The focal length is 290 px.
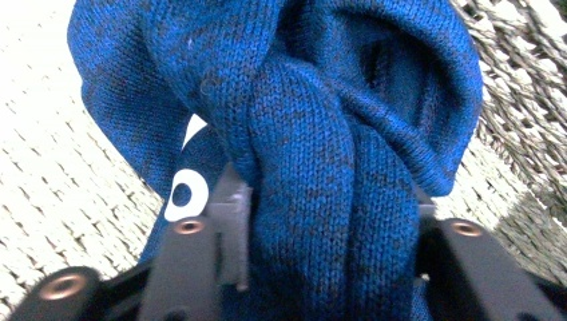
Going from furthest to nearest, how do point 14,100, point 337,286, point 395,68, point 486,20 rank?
1. point 14,100
2. point 486,20
3. point 395,68
4. point 337,286

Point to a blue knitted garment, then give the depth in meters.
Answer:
(321, 100), 0.075 meters

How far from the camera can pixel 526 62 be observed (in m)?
0.111

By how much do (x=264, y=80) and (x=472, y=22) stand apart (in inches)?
3.85

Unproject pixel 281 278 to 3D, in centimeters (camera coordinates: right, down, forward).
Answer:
(-0.1, 2.9, 7.1)

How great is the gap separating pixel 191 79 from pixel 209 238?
0.137ft

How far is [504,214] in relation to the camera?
15.7 centimetres

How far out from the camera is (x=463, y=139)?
0.091 meters

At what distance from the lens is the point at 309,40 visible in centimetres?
8.3

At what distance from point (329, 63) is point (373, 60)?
1.7cm

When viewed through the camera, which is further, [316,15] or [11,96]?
[11,96]

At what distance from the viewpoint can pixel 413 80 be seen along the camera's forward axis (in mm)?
90

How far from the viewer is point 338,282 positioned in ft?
0.219

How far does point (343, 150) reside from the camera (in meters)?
0.072

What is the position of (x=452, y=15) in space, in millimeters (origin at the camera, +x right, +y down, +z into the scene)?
(46, -40, 78)

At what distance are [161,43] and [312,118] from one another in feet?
0.151

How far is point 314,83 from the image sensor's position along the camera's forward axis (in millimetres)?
78

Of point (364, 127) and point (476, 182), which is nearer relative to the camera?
point (364, 127)
